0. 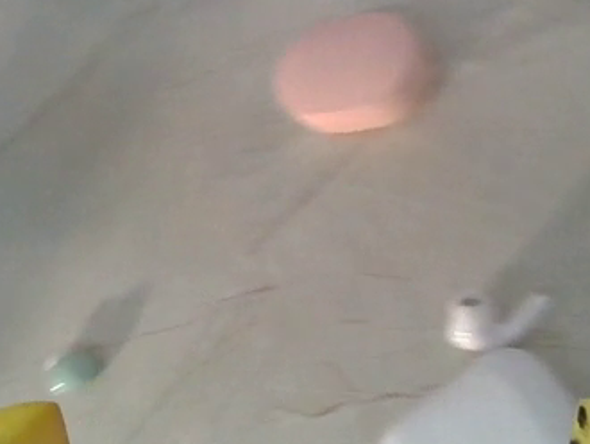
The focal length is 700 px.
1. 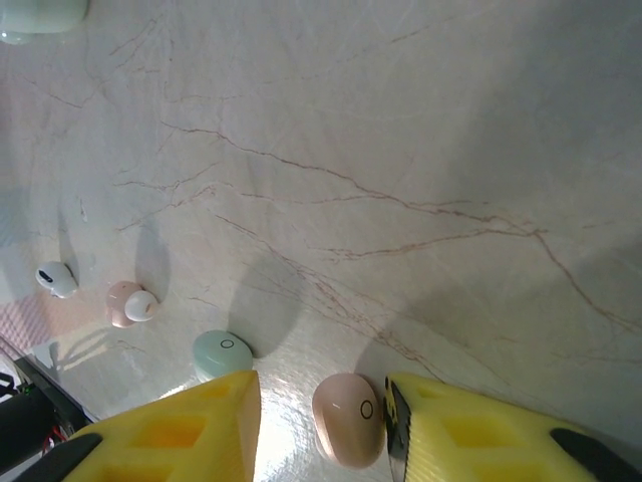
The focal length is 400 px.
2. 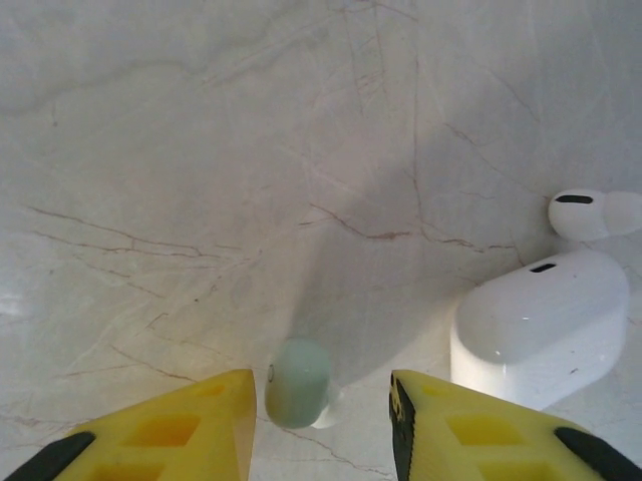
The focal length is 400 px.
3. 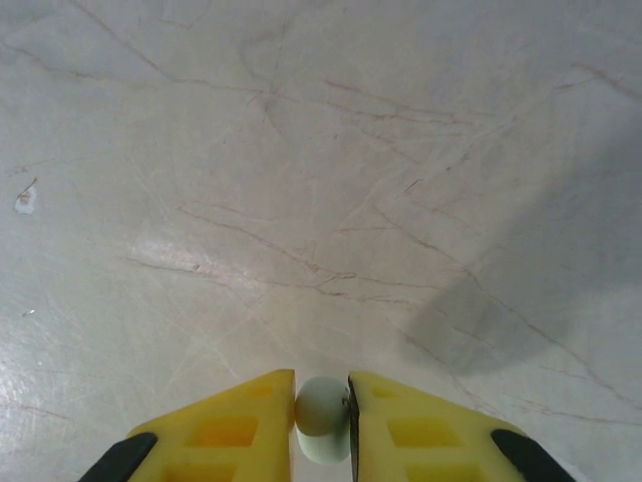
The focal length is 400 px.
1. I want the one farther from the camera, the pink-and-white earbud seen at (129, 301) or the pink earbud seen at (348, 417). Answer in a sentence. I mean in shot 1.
Between the pink-and-white earbud seen at (129, 301) and the pink earbud seen at (348, 417), the greater distance from the camera belongs to the pink-and-white earbud.
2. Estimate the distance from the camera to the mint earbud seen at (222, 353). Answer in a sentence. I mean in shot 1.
From the lens, the mint earbud seen at (222, 353) is about 4.7 inches away.
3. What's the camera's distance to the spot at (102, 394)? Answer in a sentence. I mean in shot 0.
The camera depth at the spot at (102, 394) is 12.2 inches.
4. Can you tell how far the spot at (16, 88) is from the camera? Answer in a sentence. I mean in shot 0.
The distance from the camera to the spot at (16, 88) is 16.7 inches.
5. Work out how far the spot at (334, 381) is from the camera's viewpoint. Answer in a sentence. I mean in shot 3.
The depth of the spot at (334, 381) is 4.0 inches.
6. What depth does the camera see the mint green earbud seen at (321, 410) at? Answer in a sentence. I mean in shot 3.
The photo places the mint green earbud seen at (321, 410) at a depth of 3.6 inches.
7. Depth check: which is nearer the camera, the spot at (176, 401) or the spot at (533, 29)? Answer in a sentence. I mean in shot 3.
Of the spot at (533, 29) and the spot at (176, 401), the one nearer the lens is the spot at (533, 29).
